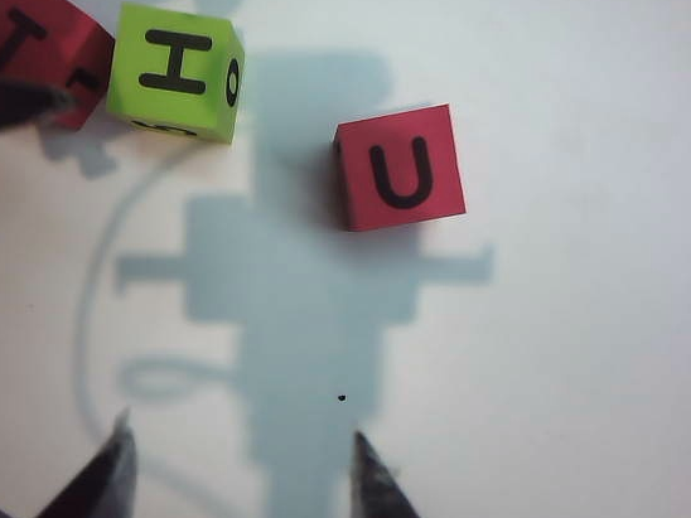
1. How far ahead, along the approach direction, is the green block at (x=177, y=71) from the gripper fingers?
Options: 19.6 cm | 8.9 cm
19.6 cm
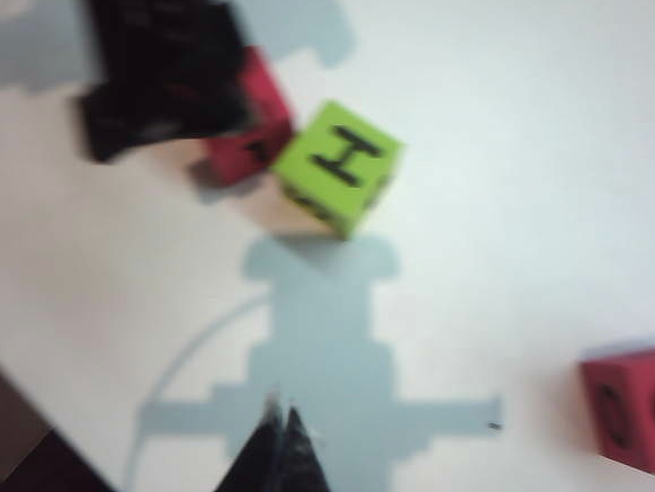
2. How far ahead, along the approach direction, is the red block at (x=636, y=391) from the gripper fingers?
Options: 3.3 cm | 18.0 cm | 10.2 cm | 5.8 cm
10.2 cm
